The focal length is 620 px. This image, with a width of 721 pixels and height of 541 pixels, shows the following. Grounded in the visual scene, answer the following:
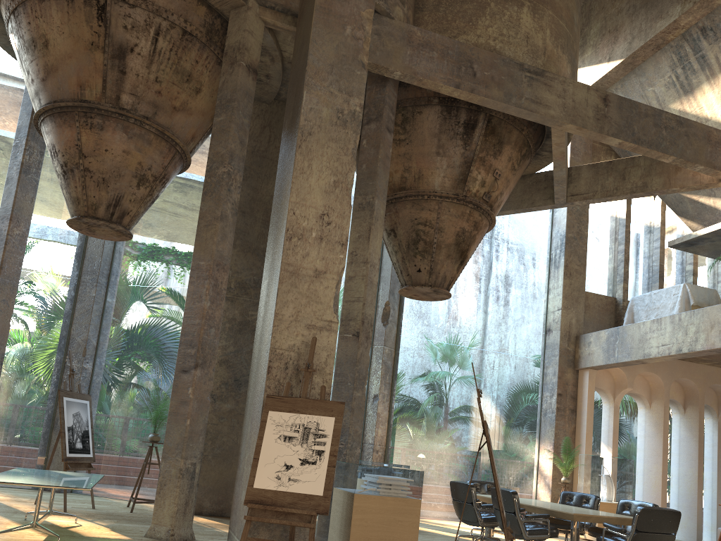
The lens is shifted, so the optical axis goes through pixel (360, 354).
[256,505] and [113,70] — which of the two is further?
[113,70]

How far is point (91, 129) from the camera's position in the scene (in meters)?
7.54

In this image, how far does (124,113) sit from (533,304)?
175ft

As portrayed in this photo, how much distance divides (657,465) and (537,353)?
45.0 metres

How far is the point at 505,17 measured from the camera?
8.17 metres

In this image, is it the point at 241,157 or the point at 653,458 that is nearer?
the point at 241,157

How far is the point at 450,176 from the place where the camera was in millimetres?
8821

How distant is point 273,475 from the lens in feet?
16.6

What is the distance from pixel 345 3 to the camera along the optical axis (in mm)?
6332

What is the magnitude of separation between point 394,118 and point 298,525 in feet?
18.6

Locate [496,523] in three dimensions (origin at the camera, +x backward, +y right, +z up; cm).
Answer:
(-840, 185, -230)

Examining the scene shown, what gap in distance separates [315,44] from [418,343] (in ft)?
156

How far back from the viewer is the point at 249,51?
7.52 m

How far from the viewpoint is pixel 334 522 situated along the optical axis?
21.7ft

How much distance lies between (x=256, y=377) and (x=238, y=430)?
11.0ft

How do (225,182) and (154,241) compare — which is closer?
(225,182)

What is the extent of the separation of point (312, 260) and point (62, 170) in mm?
4072

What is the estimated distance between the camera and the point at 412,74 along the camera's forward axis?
7503 millimetres

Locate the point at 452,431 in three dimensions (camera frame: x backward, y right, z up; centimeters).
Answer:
(-4866, 723, -607)

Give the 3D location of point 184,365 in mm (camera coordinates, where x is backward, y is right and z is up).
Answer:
(-6896, -1966, -123)

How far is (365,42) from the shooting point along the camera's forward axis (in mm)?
6406

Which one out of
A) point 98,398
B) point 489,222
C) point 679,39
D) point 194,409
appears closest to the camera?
point 194,409

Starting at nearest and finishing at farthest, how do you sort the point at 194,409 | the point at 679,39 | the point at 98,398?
the point at 194,409 → the point at 679,39 → the point at 98,398
